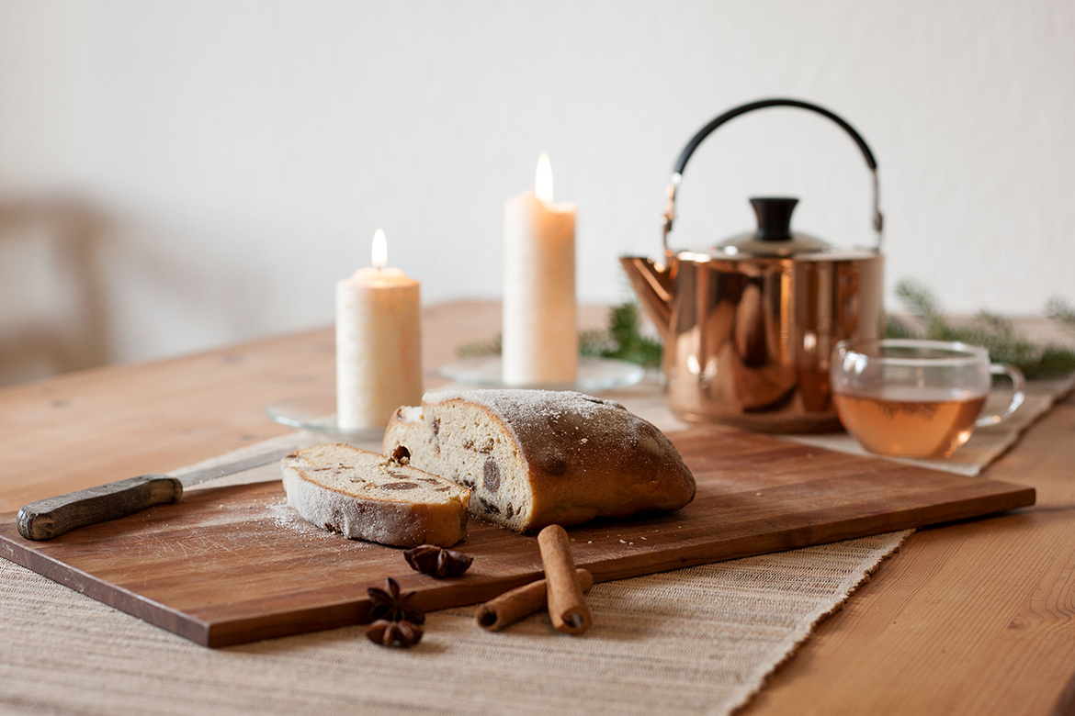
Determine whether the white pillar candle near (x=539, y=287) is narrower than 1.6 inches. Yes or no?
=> No.
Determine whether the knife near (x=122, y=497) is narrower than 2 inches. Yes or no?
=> Yes.
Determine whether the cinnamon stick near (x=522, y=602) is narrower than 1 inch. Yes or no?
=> Yes.
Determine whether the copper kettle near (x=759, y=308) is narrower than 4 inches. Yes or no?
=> No.
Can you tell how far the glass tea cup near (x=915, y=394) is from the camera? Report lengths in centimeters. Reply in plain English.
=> In this image, the depth of the glass tea cup near (x=915, y=394) is roughly 102.0 centimeters.
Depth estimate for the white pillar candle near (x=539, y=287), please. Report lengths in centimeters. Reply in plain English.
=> From the lens, the white pillar candle near (x=539, y=287) is about 119.6 centimeters away.
